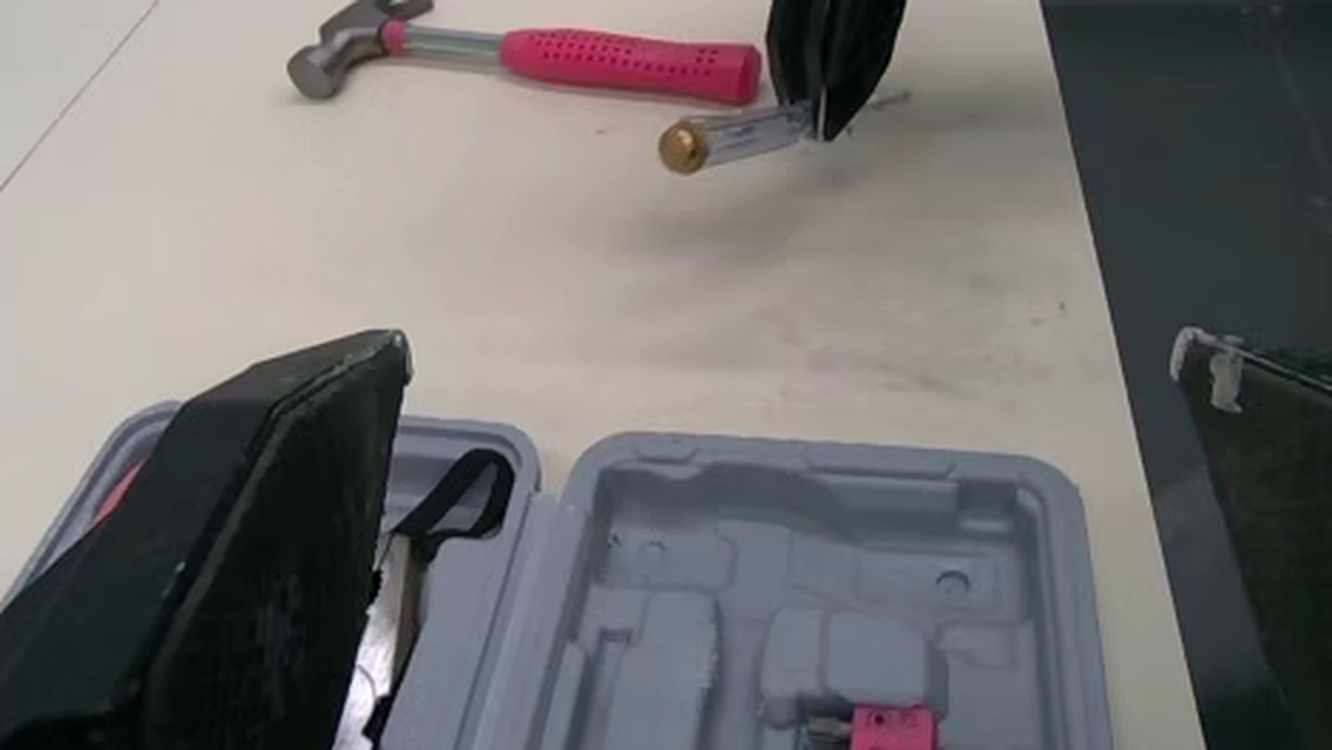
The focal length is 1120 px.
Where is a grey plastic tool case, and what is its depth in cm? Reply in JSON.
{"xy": [629, 651], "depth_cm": 23.7}
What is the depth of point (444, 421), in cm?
28.3
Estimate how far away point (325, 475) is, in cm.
7.9
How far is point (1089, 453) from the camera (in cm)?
28.0
